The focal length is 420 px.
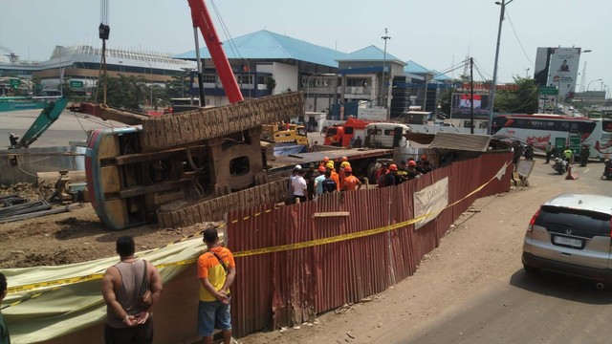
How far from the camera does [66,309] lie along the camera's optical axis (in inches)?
152

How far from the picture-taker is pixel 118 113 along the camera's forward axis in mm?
11820

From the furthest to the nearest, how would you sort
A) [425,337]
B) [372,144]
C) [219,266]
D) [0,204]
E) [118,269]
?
1. [372,144]
2. [0,204]
3. [425,337]
4. [219,266]
5. [118,269]

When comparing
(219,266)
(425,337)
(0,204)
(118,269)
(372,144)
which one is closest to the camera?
(118,269)

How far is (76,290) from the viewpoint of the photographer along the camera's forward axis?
12.9ft

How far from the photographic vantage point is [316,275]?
19.2 feet

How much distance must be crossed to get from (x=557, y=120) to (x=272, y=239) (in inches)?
1364

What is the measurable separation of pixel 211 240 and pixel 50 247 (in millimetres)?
5188

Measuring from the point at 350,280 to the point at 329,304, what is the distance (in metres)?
0.52

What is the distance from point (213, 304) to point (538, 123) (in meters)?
36.1

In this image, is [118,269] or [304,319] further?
[304,319]

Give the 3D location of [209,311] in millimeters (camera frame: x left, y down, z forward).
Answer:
(1011, 1474, 4465)

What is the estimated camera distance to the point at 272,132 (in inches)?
1093

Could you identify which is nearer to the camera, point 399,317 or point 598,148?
point 399,317

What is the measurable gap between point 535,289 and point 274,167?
6.88m

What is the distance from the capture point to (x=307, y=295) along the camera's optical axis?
5.81m

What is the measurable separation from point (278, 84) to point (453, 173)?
2586 inches

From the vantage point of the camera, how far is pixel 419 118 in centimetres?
5069

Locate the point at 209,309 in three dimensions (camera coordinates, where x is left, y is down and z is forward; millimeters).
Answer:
(1010, 1442, 4457)

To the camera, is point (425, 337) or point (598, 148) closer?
point (425, 337)

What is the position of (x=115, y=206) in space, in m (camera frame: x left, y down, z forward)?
(4.03, 0.74, 8.97)

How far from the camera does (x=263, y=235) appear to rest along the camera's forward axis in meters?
5.28

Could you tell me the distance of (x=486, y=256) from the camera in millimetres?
8844
